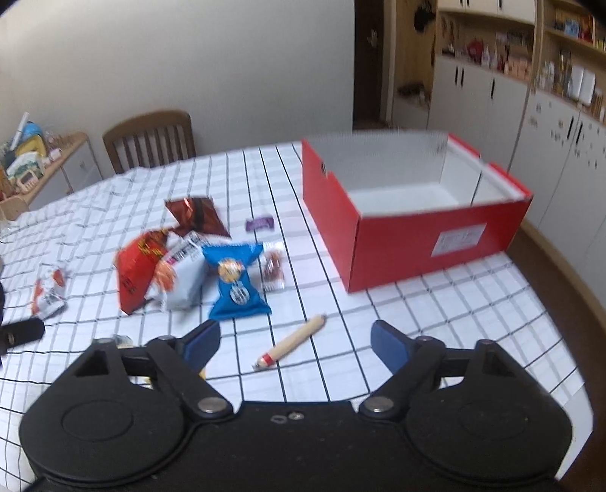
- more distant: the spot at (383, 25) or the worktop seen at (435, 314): the spot at (383, 25)
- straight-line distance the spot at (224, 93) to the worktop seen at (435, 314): 113.6 centimeters
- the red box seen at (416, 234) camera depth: 25.6 centimeters
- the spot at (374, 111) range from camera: 270.8 centimeters
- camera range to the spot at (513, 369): 6.5 centimeters
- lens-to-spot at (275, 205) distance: 43.2 centimeters
